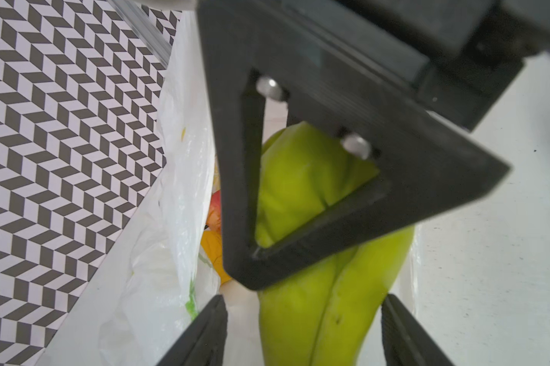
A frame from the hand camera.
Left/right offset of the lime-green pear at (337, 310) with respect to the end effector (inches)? 0.5 right
